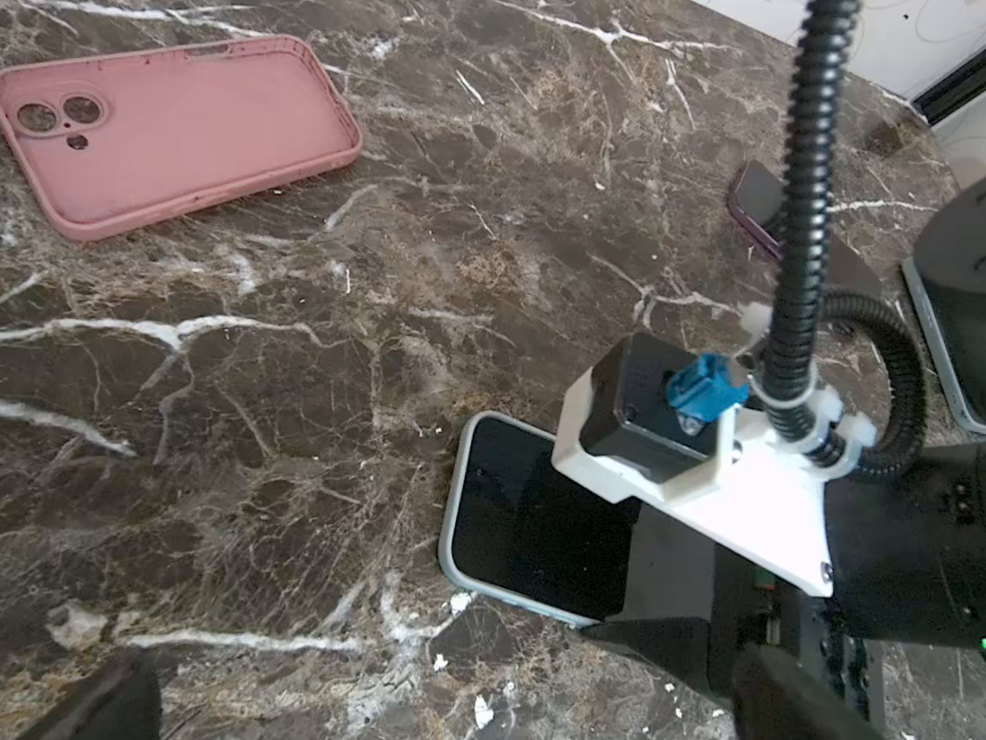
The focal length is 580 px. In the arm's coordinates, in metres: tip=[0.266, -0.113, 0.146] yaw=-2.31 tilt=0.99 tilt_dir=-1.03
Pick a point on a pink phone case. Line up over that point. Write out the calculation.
Pink phone case: pixel (174, 133)
Where the gripper would land: (284, 681)
Error right in the image ≈ -0.077 m
Error up in the image ≈ 0.209 m
Image right, in the arm's axes = (cos(yaw), sin(yaw)) = (cos(-2.31), sin(-2.31)) = (-0.674, -0.739)
Image up, in the arm's axes = (-sin(yaw), cos(yaw)) = (0.739, -0.674)
Move = error right × image right + error up × image up = -0.077 × (-0.674, -0.739) + 0.209 × (0.739, -0.674) = (0.206, -0.084) m
New position = tip + move = (0.266, -0.113) + (0.206, -0.084) = (0.472, -0.197) m
Length of the move = √(0.206² + (-0.084)²) = 0.222 m
Lined up already (within 0.02 m)? 0.222 ≥ 0.02, so no
